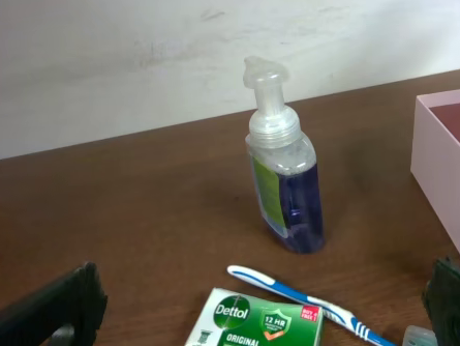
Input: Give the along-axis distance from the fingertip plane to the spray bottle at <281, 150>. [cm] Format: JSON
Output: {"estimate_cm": 16.6}
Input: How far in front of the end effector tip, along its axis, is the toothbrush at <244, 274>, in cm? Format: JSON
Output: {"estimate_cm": 15.1}
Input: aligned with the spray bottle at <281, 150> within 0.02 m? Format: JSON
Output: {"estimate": false}
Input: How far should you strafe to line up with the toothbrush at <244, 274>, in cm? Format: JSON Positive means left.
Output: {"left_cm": 2.0}
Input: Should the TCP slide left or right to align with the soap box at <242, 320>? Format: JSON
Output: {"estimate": "left"}
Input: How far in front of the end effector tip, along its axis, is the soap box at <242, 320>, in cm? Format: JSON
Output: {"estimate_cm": 9.1}
